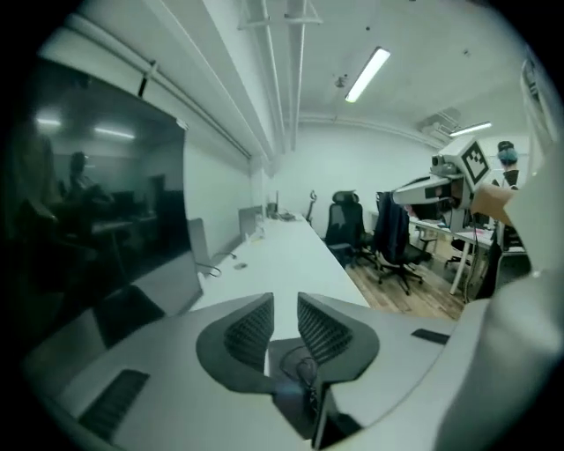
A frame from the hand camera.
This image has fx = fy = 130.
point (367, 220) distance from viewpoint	287 centimeters
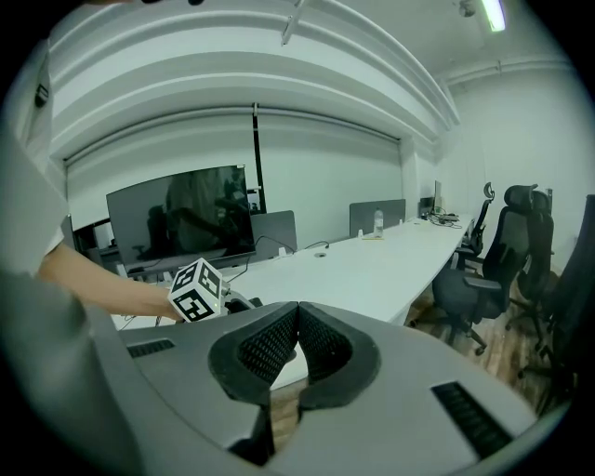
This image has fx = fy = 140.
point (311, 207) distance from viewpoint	110 centimeters
